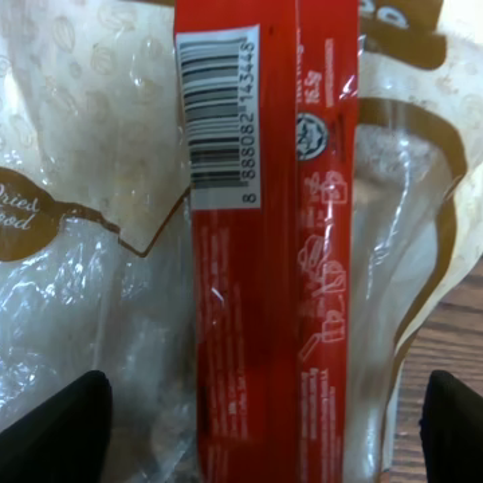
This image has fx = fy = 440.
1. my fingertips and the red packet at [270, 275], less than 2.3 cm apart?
nope
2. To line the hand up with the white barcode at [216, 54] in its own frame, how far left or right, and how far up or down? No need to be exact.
Move 0.01 m to the left and 0.07 m up.
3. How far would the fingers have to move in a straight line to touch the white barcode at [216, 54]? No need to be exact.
Close to 0.07 m.
